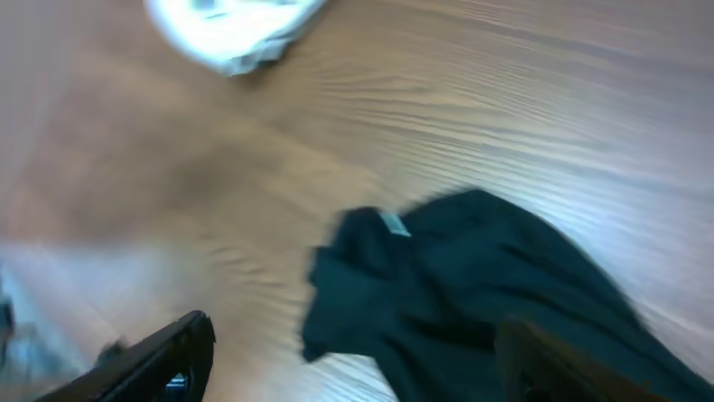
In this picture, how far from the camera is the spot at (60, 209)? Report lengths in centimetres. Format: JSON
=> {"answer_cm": 61.2}
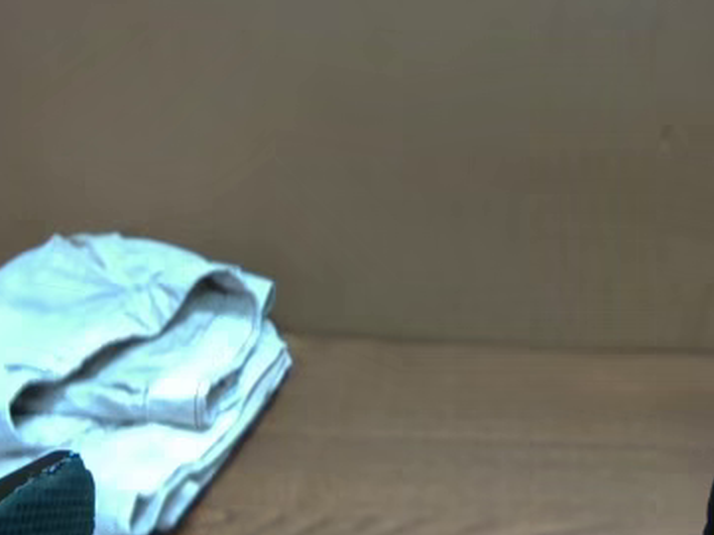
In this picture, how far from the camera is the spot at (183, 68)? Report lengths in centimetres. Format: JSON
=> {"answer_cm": 56.7}
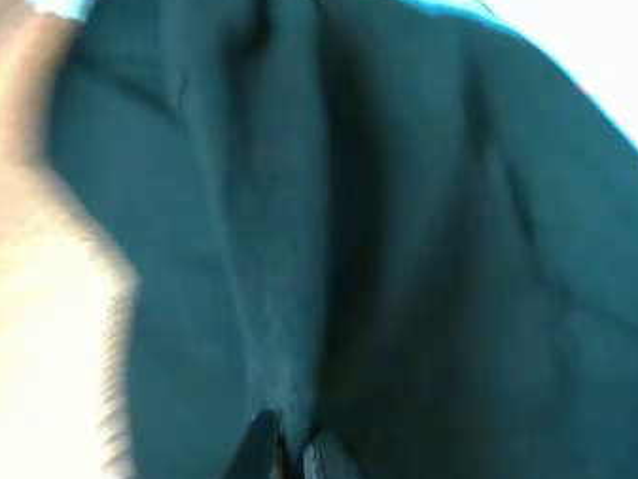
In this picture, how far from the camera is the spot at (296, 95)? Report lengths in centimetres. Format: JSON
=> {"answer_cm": 27.1}
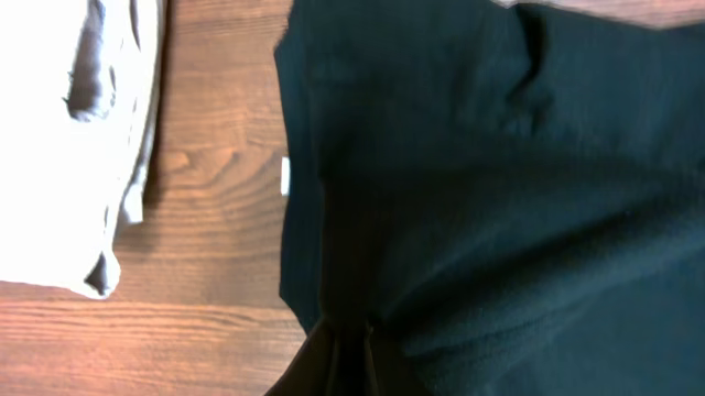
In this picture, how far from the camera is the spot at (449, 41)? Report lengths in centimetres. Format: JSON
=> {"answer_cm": 22.0}
